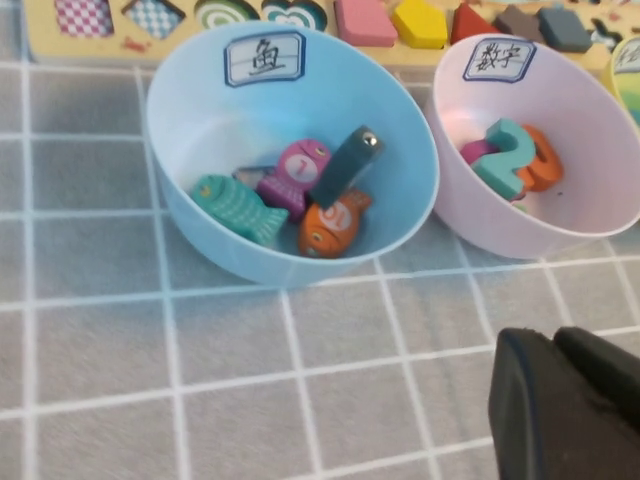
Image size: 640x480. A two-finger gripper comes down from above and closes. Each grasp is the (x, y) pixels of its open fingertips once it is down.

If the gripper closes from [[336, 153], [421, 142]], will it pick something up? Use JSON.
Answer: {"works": false, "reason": "blocked"}

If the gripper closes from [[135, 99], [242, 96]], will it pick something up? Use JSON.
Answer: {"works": false, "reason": "slips"}

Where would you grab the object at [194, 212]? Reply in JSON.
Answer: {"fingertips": [[255, 141], [399, 281]]}

